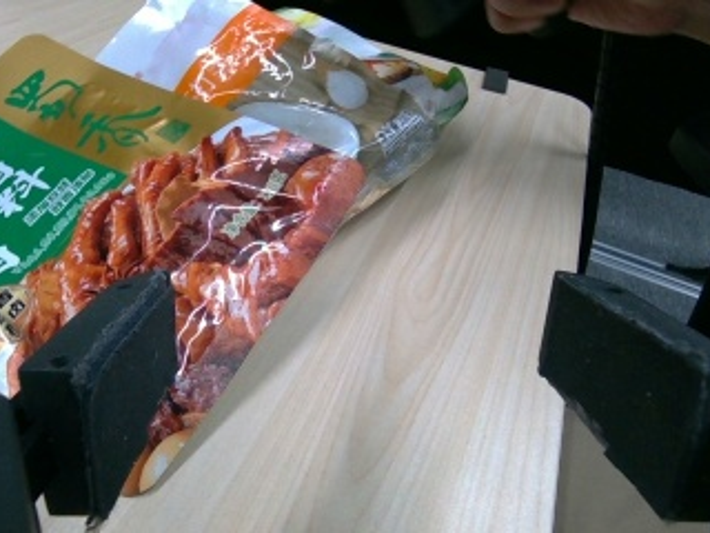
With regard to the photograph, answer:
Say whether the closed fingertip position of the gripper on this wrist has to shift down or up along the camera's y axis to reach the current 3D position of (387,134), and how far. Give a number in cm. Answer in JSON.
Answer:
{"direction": "up", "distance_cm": 7.5}

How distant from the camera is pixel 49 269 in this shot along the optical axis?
0.190 meters

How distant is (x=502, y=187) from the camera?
12.54 inches

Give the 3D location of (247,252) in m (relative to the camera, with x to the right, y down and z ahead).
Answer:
(-0.045, -0.006, 0.196)

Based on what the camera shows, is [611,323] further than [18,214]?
No

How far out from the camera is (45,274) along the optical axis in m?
0.188

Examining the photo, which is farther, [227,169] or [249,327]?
[227,169]

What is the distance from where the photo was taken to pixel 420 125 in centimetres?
26.9

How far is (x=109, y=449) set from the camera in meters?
0.068

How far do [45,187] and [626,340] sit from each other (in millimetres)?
238

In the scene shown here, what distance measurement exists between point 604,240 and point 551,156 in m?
1.145

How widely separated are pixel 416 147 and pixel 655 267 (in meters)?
1.293

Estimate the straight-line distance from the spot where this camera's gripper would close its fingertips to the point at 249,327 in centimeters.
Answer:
8.5

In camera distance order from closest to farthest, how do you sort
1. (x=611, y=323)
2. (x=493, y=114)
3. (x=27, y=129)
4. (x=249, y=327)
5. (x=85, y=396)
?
(x=85, y=396) < (x=611, y=323) < (x=249, y=327) < (x=27, y=129) < (x=493, y=114)

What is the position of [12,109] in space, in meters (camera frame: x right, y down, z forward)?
(-0.187, -0.085, 0.245)

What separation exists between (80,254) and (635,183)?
1.763 metres

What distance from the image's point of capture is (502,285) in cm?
25.3

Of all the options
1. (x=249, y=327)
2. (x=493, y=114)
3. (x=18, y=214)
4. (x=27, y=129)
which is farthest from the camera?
(x=493, y=114)

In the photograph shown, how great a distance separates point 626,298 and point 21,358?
7.76 inches

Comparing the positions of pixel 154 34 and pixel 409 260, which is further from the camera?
pixel 154 34

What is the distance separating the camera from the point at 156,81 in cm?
27.7

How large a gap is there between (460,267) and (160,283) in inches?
7.53

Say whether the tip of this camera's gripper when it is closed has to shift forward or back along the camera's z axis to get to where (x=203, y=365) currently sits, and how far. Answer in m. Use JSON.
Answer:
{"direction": "forward", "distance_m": 0.061}

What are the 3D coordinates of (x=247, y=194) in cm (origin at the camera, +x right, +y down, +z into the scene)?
(-4.8, -3.2, 20.9)

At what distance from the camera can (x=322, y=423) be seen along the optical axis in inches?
7.19

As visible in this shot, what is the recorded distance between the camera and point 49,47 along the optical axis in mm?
263

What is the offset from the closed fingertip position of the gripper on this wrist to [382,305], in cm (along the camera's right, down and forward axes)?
(1.1, 1.2, 11.7)
